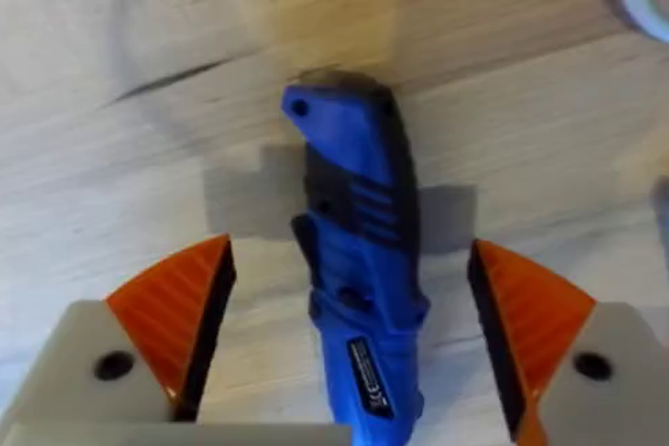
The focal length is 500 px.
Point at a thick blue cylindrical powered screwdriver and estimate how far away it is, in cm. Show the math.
Pixel: (356, 274)
Endpoints: (311, 279), (417, 270)
Size in the image = sqrt((417 - 311)^2 + (279 - 270)^2) = 106 px
Physical size: about 4.8 cm
Distance from the camera = focal length * physical size / size in the image = 500 * 4.8 / 106 = 22.6 cm
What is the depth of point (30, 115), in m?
0.225
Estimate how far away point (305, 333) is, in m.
0.277
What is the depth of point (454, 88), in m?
0.220
